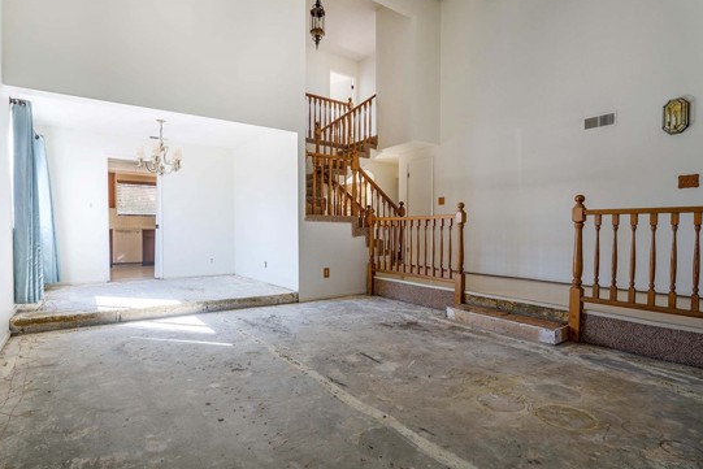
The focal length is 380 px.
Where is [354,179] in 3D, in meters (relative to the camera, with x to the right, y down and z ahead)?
(0.04, -0.90, 6.30)

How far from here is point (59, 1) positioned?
4.03 meters

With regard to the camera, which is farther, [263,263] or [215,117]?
[263,263]

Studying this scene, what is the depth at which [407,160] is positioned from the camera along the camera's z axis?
7.99 metres

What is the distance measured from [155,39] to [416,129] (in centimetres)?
425

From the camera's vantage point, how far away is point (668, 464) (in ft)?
5.94

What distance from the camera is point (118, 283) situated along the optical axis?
668 cm

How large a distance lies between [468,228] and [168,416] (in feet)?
18.8

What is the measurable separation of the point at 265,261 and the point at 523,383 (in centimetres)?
500

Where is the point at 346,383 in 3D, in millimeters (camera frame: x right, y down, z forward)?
(-37, 1088, 2772)

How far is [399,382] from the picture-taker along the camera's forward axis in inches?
110

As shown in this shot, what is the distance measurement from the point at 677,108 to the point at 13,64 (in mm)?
7194

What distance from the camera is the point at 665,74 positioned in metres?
4.57

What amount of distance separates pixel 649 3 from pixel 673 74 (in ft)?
3.21

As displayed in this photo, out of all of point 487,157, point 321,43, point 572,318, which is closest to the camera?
point 572,318

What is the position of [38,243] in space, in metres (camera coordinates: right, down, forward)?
(-3.83, 0.11, 4.66)

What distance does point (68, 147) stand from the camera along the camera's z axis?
658 centimetres

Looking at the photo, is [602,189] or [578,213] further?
[602,189]

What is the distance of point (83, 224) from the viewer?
21.9ft

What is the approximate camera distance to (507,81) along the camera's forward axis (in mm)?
6204

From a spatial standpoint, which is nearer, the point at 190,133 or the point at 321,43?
the point at 190,133

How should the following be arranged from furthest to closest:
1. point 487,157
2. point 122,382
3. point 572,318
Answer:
1. point 487,157
2. point 572,318
3. point 122,382

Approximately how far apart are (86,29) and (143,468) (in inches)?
178
